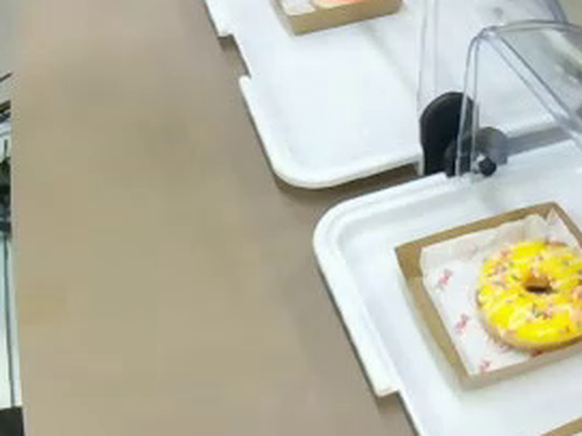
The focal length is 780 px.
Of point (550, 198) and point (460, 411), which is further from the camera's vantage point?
point (550, 198)

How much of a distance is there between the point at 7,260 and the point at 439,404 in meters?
0.58

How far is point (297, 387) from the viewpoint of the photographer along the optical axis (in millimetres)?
549

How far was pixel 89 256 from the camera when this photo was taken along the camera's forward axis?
66.8cm

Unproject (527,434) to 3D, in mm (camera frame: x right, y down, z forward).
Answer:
(157, 145, 491)

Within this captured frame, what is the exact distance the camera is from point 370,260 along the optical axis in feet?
1.99

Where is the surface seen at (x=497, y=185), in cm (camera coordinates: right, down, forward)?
(17.5, -2.8, 64.6)

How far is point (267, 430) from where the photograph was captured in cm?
52.9

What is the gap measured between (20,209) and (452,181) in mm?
408

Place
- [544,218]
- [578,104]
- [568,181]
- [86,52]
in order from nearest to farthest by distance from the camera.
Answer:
1. [578,104]
2. [544,218]
3. [568,181]
4. [86,52]

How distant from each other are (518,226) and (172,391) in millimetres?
296

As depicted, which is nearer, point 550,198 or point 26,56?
point 550,198

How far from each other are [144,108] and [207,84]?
71mm

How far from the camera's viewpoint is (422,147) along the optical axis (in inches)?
26.02

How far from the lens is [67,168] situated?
756mm

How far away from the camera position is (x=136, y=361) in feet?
1.91

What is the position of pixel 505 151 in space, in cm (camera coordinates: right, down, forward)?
(17.5, -5.6, 62.0)

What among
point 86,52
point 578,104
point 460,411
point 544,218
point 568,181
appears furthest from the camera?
point 86,52

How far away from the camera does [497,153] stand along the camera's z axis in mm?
615

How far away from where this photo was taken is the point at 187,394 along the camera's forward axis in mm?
558

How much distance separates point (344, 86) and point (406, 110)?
0.245 ft

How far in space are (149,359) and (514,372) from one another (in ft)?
0.89

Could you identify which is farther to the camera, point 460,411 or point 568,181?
point 568,181
